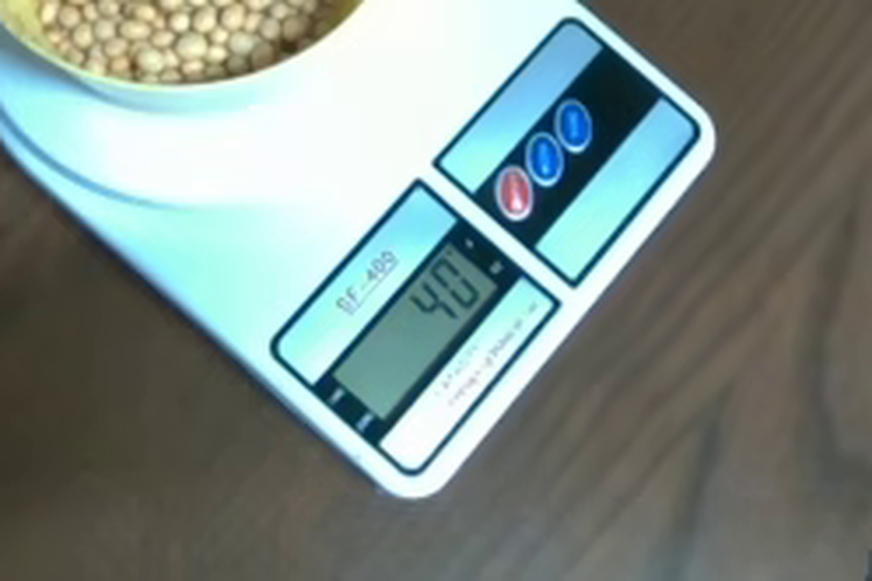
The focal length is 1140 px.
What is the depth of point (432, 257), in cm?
32.8
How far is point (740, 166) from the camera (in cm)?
36.1
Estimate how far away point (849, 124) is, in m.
0.366
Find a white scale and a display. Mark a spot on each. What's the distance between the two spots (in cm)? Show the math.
White scale: at (386, 225), depth ≈ 32.9 cm
Display: at (418, 330), depth ≈ 32.3 cm
Difference across the image ≈ 3.1 cm
Depth difference = 32.9 − 32.3 = 0.6 cm
Distance = √(difference across the image² + depth difference²) = √(3.1² + 0.6²) = 3.2 cm
